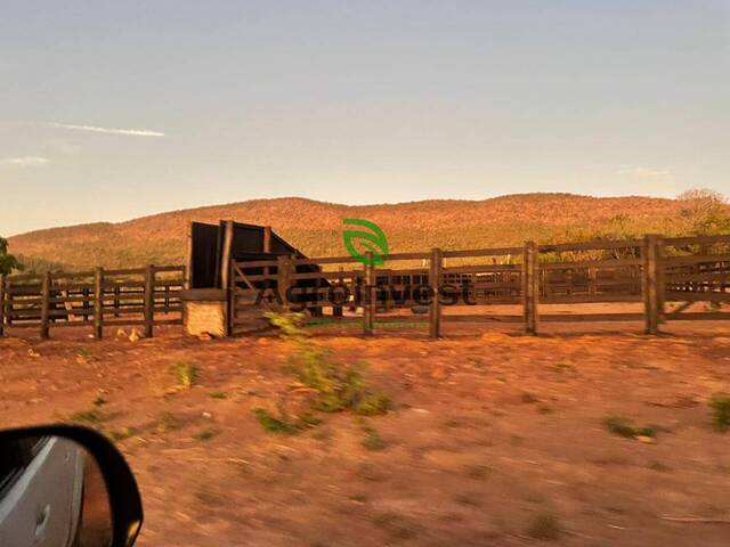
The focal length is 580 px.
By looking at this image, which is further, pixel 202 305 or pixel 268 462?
pixel 202 305

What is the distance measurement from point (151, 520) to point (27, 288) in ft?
52.2

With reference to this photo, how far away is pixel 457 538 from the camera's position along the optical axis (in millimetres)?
3027

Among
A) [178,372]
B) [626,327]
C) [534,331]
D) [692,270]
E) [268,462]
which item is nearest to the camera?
[268,462]

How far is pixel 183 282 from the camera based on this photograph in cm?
1407

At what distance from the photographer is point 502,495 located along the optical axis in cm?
357

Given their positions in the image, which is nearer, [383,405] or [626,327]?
[383,405]

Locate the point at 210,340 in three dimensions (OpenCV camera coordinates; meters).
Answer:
(-3.51, 1.52, 13.11)

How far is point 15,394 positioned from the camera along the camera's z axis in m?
7.91

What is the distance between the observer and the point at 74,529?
1.37 m

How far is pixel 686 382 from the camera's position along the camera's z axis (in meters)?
6.45

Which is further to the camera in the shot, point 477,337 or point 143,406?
point 477,337

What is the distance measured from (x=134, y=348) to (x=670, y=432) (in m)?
10.7

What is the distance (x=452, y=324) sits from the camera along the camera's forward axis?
56.0 feet

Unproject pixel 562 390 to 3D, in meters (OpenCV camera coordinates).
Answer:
(2.17, 1.28, 6.33)

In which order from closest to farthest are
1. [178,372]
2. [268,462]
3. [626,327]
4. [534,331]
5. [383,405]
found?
[268,462], [383,405], [178,372], [534,331], [626,327]

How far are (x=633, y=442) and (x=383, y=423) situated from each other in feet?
6.90

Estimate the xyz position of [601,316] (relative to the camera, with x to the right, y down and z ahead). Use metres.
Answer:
(4.24, 0.77, 10.34)

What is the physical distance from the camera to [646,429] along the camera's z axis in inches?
183

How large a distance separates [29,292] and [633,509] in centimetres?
1767

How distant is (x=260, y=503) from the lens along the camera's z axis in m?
3.66

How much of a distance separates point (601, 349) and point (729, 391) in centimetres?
303

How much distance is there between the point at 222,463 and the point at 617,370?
5.07 meters
